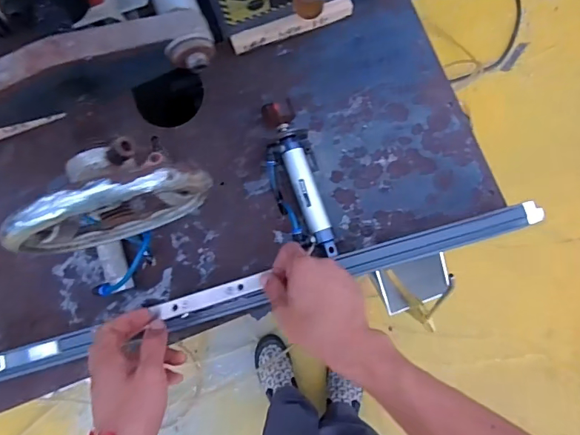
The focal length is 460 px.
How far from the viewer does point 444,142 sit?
630 mm

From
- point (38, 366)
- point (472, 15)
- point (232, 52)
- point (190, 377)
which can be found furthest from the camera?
point (472, 15)

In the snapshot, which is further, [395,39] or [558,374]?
[558,374]

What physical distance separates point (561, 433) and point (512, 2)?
1426 mm

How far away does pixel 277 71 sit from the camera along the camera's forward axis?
65.7 centimetres

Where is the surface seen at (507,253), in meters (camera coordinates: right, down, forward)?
(0.697, 0.112, 1.421)

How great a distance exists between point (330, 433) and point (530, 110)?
1187 millimetres

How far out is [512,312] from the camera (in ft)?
4.718

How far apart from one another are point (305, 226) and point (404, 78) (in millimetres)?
260

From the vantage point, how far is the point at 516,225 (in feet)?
1.864

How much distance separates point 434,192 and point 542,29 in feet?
3.943

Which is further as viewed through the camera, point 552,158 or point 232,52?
point 552,158

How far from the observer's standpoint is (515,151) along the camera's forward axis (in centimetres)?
147.2

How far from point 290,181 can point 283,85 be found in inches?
5.92

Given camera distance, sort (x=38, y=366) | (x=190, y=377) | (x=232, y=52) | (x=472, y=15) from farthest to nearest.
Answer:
1. (x=472, y=15)
2. (x=190, y=377)
3. (x=232, y=52)
4. (x=38, y=366)

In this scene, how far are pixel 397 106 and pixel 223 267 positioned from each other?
1.101 feet

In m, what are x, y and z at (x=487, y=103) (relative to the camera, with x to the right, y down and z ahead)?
(0.669, -0.388, 1.475)

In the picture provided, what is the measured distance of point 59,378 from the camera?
64.4 centimetres

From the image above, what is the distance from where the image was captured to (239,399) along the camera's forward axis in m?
1.348

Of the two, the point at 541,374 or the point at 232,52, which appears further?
the point at 541,374

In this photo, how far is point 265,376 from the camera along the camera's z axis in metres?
1.330

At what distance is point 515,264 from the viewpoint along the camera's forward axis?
142.6cm

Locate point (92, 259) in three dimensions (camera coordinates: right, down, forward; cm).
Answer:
(-26.2, 5.4, 63.2)
